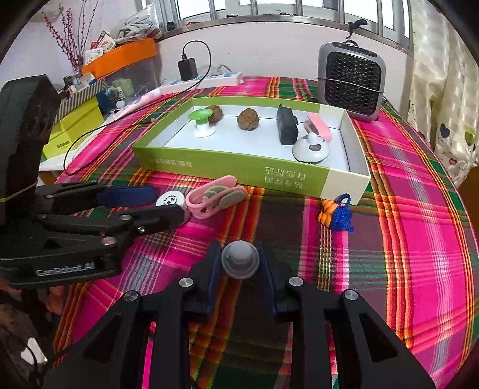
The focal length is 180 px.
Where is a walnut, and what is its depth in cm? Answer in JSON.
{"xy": [248, 119], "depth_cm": 21.8}
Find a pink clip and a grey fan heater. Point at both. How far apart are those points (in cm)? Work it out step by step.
Pink clip: pixel (203, 207), depth ≈ 14.2 cm
Grey fan heater: pixel (351, 73), depth ≈ 19.3 cm
Gap across the image ≈ 28.6 cm
Depth gap = 19.3 - 14.2 = 5.1 cm
Total distance = √(gap across the image² + depth gap²) = √(28.6² + 5.1²) = 29.1 cm
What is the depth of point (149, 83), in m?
0.514
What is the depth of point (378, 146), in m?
0.200
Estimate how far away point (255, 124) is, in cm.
22.6
